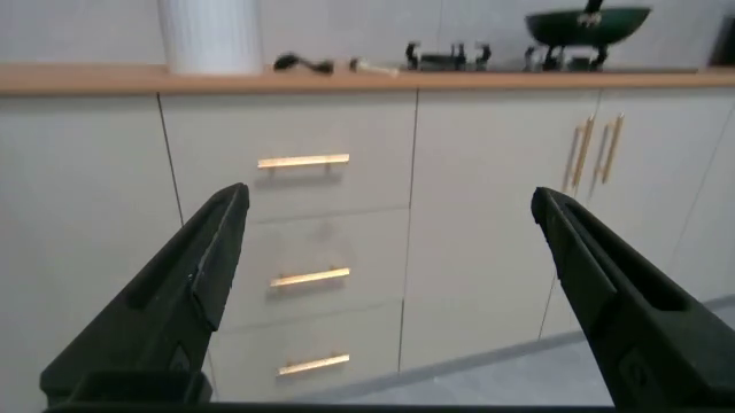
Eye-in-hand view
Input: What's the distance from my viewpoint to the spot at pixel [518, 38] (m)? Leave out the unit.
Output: 1.080
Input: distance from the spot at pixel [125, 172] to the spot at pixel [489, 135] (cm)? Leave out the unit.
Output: 56.0
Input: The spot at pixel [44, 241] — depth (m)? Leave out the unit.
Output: 0.511
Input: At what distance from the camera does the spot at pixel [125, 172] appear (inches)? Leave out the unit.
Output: 19.8
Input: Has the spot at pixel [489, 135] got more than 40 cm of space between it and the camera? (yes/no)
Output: yes
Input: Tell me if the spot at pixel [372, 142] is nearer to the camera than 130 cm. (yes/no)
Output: yes
